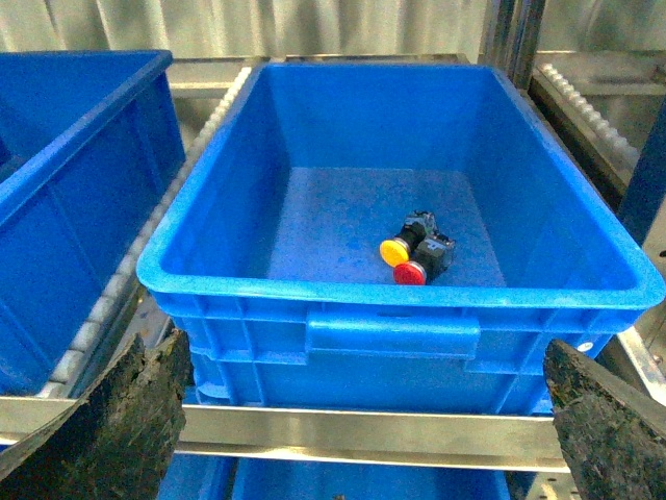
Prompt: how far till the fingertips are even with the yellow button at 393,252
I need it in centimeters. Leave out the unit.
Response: 34

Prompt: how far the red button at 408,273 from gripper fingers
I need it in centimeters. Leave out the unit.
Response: 36

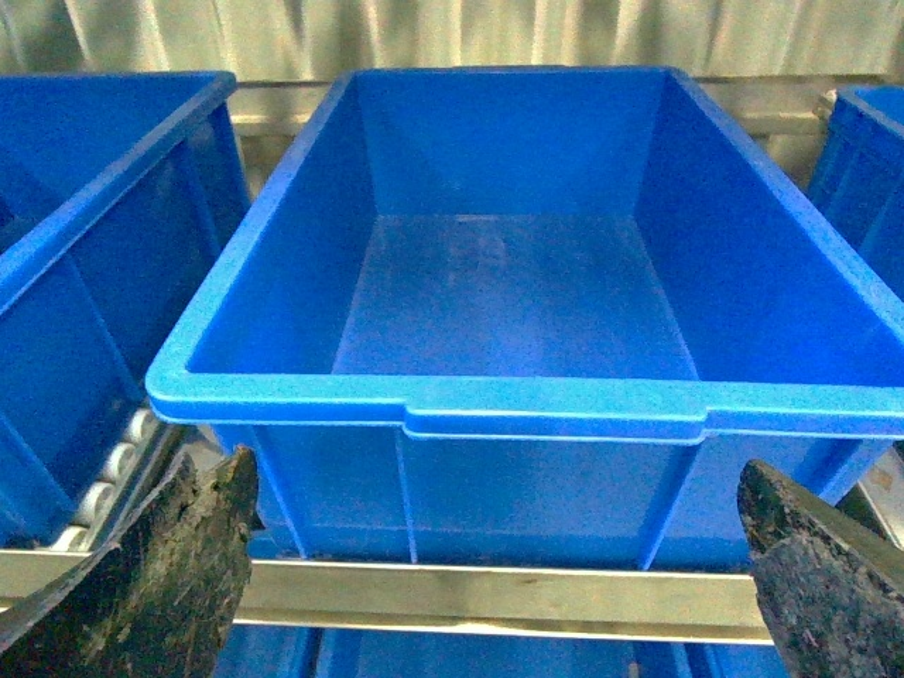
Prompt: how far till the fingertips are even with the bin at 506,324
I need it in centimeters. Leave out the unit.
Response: 40

